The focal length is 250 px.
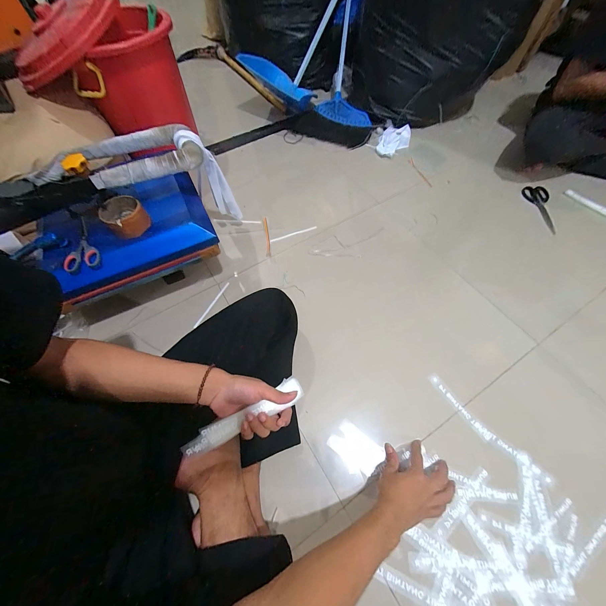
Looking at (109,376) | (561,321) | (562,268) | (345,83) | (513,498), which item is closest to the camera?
(109,376)

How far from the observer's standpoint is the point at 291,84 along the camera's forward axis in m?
1.086

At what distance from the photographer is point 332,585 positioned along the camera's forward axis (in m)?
0.297

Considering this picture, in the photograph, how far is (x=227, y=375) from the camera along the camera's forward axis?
0.418m

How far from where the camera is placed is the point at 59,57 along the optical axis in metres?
0.781

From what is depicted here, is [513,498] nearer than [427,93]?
Yes

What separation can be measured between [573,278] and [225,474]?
1.002 meters

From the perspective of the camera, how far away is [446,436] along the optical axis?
53.5 centimetres

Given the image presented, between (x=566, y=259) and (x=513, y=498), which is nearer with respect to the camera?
(x=513, y=498)

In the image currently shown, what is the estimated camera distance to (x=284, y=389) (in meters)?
0.434

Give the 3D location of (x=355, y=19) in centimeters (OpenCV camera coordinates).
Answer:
(17.6, -94.8, 85.1)

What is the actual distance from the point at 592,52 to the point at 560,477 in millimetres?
1184

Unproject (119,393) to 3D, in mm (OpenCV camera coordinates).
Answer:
(-272, 134, 378)

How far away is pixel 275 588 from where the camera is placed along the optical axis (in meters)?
0.297

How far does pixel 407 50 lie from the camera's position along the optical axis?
0.914 metres

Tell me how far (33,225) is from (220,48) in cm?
154.0

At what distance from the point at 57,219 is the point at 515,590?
112.1 cm

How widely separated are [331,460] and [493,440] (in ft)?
1.115

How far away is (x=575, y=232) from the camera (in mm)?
788

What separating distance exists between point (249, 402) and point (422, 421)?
0.386 meters

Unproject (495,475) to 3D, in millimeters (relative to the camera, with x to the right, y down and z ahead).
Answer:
(382, 341, 504)

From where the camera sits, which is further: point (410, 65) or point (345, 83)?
point (345, 83)

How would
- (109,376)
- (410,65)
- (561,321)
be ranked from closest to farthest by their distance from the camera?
(109,376), (561,321), (410,65)
